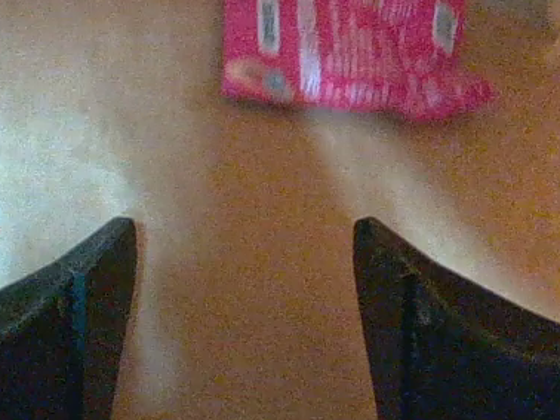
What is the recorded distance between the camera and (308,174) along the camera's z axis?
0.661ft

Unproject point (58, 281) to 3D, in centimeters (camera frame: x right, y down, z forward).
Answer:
(-3.8, 1.2, 9.9)

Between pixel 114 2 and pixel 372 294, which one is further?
pixel 114 2

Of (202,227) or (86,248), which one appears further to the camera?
(202,227)

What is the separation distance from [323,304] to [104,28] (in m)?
0.12

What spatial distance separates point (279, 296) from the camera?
180 millimetres

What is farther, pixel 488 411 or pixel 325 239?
pixel 325 239

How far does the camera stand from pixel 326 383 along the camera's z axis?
0.17 m

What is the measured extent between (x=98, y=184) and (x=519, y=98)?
18.1 cm

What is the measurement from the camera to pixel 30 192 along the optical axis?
0.17 m

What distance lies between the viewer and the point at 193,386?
16.1 cm

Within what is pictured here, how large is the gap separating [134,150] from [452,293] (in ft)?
0.39

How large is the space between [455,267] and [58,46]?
15.5cm

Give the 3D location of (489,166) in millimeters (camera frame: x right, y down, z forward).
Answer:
(81, -17, 230)

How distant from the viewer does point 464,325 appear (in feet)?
0.27

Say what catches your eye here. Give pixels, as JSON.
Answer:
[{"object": "small red packet", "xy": [350, 27]}]

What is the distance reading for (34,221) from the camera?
164mm

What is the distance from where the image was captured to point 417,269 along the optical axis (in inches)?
4.21
